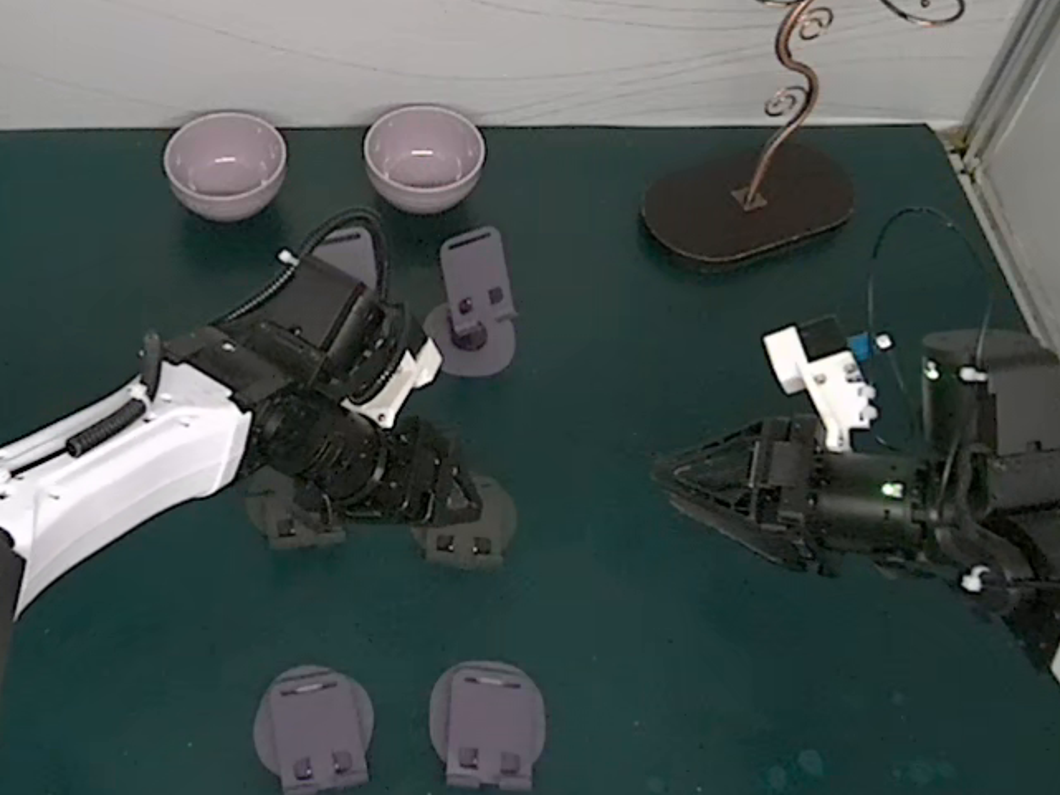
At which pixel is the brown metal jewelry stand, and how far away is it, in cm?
(746, 207), 117.2 cm
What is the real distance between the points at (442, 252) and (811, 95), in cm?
36.8
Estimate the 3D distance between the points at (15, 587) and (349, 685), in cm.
44.3
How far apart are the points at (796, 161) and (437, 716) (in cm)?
60.7
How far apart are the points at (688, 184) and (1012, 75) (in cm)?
33.9
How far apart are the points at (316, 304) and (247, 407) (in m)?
0.113
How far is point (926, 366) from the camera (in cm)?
65.0
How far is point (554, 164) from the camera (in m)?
1.158
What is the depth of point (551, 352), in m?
1.077
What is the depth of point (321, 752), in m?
0.838
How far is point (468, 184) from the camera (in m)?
1.135
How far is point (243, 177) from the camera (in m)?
1.174
